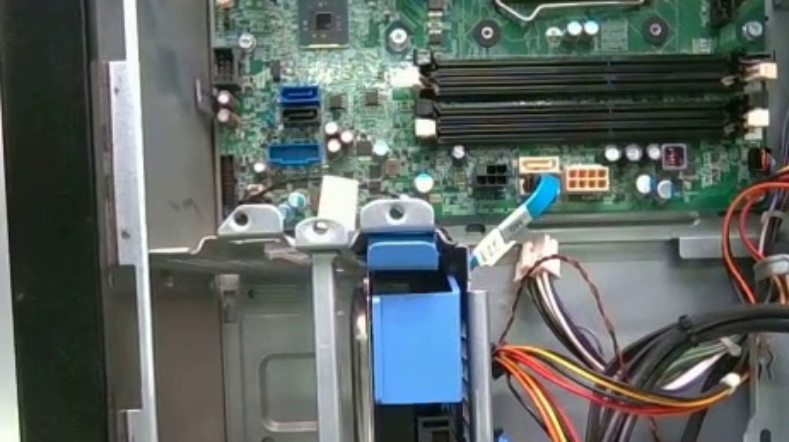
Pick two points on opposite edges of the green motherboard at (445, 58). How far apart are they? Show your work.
Real span ~ 22.9 cm
Edges: (214, 58), (738, 58)
Apparent span = 738 - 214 = 524 px
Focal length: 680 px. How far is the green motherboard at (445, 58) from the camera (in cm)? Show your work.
Depth = focal length * real span / apparent span = 680 * 22.9 / 524 = 29.7 cm
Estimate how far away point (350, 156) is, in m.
0.30
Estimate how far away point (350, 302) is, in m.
0.17
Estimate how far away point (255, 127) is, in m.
0.30
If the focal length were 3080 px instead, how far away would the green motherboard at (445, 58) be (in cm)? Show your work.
Depth = focal length * real span / apparent span = 3080 * 22.9 / 524 = 134.6 cm
